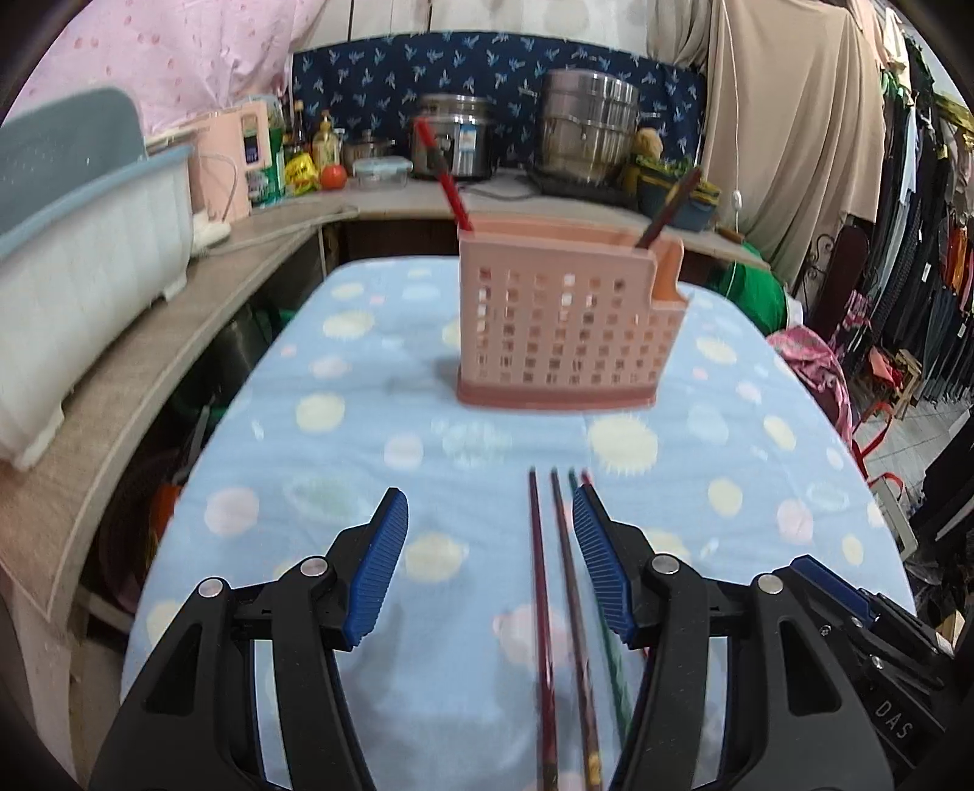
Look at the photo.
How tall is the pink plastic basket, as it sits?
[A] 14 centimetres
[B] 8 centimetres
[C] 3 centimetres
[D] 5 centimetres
[A] 14 centimetres
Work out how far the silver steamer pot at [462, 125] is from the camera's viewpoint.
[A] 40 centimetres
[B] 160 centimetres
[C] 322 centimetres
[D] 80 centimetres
[D] 80 centimetres
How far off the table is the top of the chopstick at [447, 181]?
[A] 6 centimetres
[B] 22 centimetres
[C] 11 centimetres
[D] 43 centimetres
[B] 22 centimetres
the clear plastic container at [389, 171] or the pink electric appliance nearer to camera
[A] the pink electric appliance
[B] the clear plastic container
[A] the pink electric appliance
